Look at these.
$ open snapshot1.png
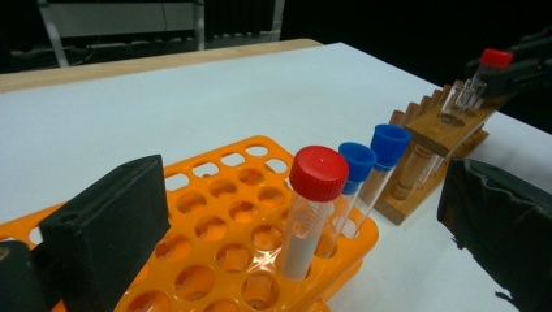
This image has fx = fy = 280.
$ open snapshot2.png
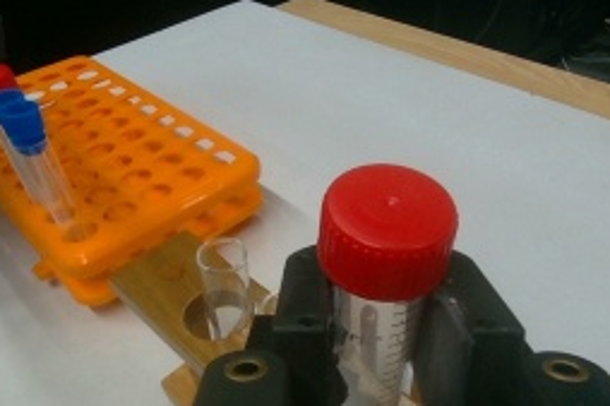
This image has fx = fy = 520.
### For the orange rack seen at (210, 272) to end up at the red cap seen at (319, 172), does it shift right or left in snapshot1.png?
Right.

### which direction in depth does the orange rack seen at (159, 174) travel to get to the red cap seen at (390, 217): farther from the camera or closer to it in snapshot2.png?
Closer.

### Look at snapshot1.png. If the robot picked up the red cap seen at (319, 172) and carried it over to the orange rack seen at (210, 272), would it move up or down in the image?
Down.

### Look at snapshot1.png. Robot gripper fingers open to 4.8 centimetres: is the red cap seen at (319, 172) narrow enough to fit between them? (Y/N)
Y.

